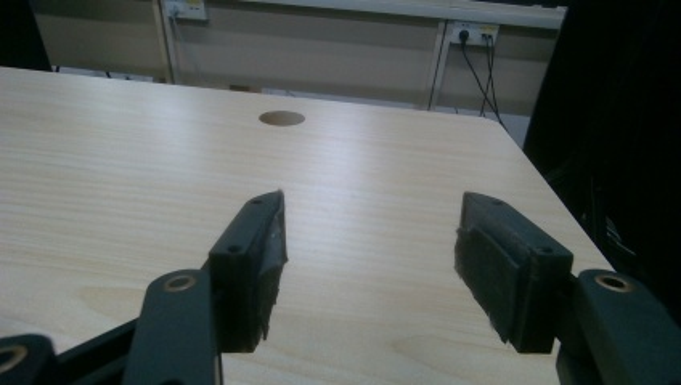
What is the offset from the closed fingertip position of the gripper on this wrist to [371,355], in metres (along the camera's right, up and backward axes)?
(0.005, -0.062, -0.033)

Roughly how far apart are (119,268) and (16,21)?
4.273 feet

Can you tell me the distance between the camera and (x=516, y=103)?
1.483 meters

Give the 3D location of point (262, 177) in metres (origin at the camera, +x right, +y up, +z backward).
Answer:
(-0.059, 0.012, -0.267)

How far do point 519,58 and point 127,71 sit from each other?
5.592 feet

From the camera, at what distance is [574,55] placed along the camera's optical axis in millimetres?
1016

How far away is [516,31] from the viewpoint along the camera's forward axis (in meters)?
1.344

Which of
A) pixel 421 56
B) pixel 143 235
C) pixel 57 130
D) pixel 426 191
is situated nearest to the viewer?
pixel 143 235

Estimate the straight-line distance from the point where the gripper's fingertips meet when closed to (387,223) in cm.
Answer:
11.7

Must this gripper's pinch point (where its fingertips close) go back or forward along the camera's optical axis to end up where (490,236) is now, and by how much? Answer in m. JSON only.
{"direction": "back", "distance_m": 0.031}

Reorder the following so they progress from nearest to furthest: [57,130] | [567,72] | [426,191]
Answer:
[426,191] < [57,130] < [567,72]

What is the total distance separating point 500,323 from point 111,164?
292 millimetres

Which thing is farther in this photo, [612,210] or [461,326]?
[612,210]

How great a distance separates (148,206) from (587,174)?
1248 millimetres

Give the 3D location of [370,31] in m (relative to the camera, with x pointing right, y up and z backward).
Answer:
(0.126, 0.668, -1.440)

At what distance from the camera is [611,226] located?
3.550ft

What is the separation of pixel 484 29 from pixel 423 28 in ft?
0.766

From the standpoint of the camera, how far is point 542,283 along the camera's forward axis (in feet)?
0.222

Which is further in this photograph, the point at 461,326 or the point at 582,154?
the point at 582,154

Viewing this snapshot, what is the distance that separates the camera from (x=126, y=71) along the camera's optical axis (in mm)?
1590

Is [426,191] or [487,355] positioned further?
[426,191]

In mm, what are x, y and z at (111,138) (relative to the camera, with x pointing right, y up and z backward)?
(-204, 48, -310)

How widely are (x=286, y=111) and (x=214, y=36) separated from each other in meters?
1.380

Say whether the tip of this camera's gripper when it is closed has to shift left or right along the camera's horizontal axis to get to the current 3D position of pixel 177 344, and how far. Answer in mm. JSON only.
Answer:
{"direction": "left", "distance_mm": 32}

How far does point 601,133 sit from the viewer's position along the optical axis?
3.331ft

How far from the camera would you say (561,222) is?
9.49 inches

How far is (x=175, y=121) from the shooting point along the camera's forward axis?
13.92 inches
